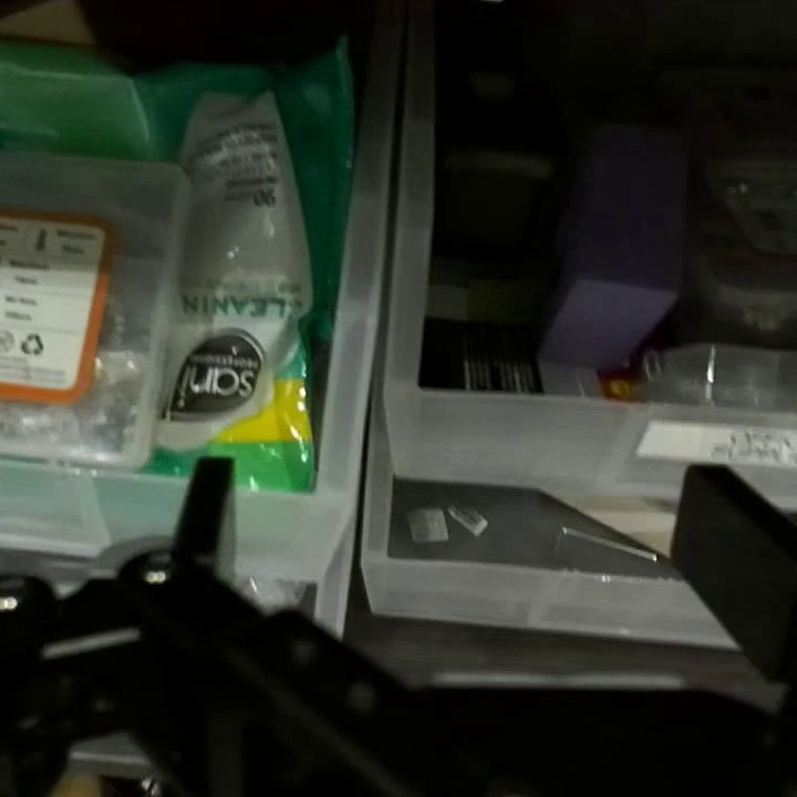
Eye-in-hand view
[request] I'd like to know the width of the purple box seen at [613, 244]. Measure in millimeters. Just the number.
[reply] 47
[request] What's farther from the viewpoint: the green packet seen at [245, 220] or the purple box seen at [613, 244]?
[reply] purple box
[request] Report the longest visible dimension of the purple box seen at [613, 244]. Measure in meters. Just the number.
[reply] 0.105
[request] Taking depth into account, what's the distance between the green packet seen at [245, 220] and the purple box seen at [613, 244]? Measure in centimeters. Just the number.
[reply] 14.9
